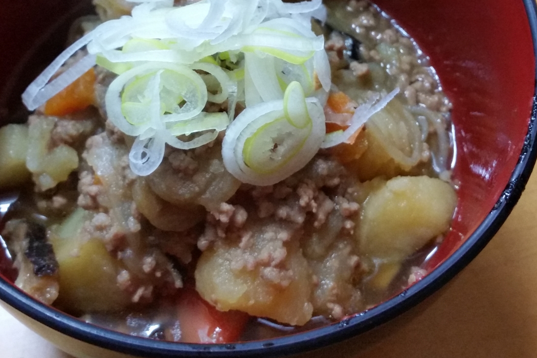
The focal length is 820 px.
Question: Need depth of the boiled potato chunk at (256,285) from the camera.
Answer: Maybe 5.6 inches.

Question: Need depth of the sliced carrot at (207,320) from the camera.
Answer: Maybe 5.9 inches.

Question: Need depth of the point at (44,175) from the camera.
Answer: Maybe 6.4 inches.

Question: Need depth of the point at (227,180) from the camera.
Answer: Maybe 5.7 inches.

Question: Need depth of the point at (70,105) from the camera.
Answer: Maybe 6.6 inches.

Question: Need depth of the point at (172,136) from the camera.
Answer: Maybe 5.7 inches.

